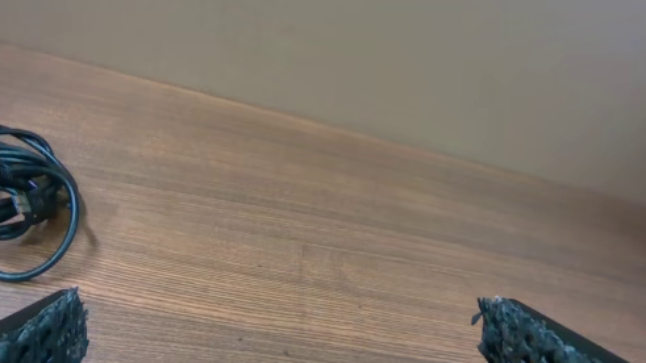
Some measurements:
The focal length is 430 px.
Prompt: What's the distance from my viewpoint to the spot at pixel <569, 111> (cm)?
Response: The distance between the lens and the spot at pixel <569, 111> is 66.7 centimetres.

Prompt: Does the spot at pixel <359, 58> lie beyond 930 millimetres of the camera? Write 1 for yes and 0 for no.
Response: 0

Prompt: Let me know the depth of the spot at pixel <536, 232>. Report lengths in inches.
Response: The camera is separated from the spot at pixel <536, 232> by 22.1 inches.

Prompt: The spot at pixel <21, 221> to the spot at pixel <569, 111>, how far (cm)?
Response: As the crow flies, the spot at pixel <21, 221> to the spot at pixel <569, 111> is 71.0 centimetres.

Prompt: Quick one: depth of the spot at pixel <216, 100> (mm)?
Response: The camera sees the spot at pixel <216, 100> at a depth of 589 millimetres.

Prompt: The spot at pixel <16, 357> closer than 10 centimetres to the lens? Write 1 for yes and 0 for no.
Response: 1

